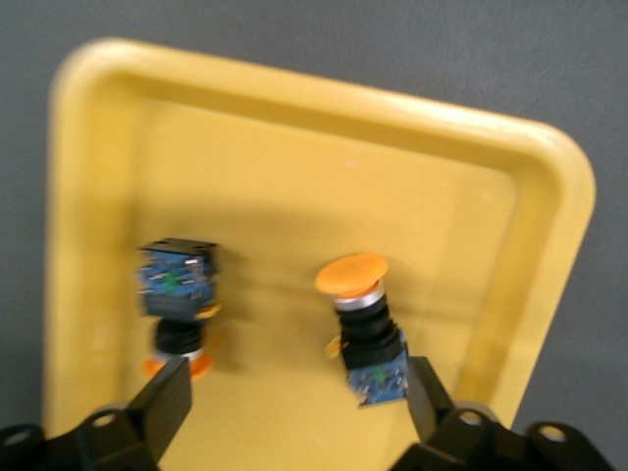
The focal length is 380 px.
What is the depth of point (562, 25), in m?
0.185
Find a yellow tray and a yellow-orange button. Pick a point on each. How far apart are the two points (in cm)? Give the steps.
Yellow tray: at (295, 171), depth ≈ 21.4 cm
Yellow-orange button: at (349, 277), depth ≈ 19.6 cm
Offset in the image plane ≈ 6.4 cm
Depth offset = 21.4 - 19.6 = 1.8 cm
Distance = sqrt(offset in the image plane^2 + depth offset^2) = sqrt(6.4^2 + 1.8^2) = 6.6 cm
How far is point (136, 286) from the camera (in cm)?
24.0
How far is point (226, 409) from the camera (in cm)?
25.5
